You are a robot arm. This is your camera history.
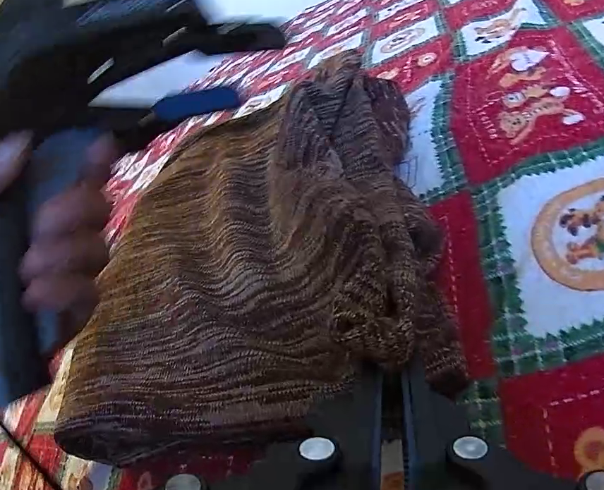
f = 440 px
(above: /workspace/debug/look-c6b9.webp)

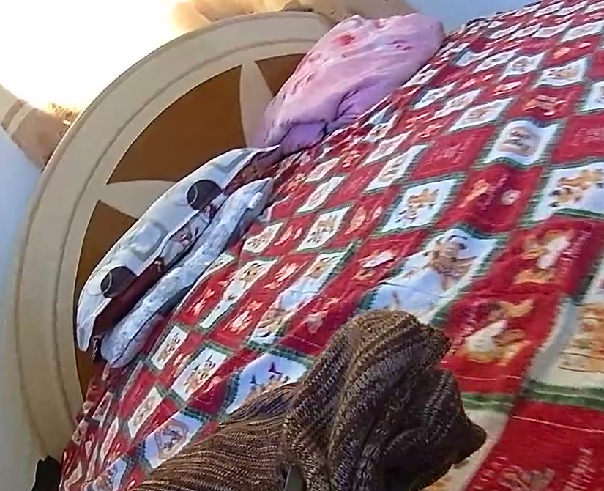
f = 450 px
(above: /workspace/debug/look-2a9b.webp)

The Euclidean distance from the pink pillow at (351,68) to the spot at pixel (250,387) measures 38.1 in.
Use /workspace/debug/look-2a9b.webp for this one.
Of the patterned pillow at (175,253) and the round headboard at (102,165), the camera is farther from the round headboard.
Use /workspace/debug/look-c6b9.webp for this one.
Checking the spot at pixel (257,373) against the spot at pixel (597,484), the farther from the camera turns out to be the spot at pixel (257,373).
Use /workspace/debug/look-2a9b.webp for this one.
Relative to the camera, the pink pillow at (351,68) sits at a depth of 44.7 in.
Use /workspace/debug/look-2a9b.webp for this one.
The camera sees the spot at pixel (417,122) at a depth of 28.8 in.
